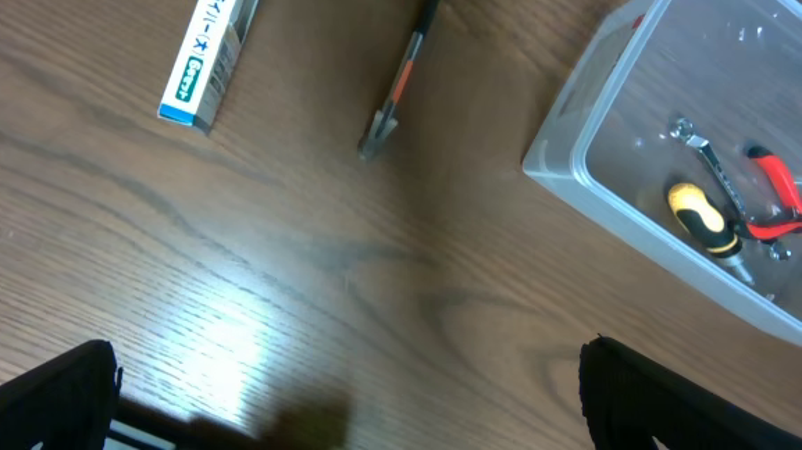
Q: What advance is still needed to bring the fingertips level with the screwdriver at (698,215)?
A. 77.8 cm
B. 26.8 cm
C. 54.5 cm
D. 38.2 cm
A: B
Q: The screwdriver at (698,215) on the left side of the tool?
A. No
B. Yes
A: A
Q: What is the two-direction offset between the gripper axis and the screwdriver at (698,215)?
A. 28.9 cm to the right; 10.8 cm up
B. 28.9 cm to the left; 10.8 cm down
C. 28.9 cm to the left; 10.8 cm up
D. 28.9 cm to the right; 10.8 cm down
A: D
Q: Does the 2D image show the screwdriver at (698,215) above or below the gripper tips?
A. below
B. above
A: B
